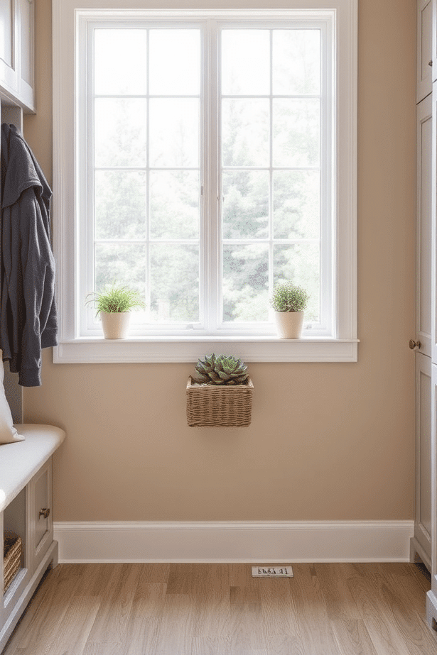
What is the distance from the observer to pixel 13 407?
322 cm

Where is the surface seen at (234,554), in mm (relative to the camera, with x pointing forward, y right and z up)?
(3422, 71, -983)

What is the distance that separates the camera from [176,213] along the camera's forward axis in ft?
11.3

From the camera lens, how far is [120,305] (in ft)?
10.9

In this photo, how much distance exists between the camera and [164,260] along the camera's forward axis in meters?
3.47

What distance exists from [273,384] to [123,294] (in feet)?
2.47

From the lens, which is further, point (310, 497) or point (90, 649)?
point (310, 497)

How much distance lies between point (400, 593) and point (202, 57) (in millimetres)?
2390

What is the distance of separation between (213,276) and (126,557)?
1.28 m

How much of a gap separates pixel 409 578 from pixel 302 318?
1.16m

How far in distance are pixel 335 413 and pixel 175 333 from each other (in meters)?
0.77

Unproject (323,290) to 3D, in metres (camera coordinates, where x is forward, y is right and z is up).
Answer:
(3.49, 0.47, 0.16)

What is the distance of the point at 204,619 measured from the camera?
2.87 metres

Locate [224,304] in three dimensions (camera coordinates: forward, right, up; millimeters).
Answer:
(3479, 29, 101)

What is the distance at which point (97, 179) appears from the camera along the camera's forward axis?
11.4 feet

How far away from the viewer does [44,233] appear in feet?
10.2

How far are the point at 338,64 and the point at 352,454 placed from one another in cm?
168

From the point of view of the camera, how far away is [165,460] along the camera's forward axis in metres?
3.41

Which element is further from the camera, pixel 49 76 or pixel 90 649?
pixel 49 76

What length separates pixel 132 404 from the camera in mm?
3394

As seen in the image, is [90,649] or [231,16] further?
[231,16]
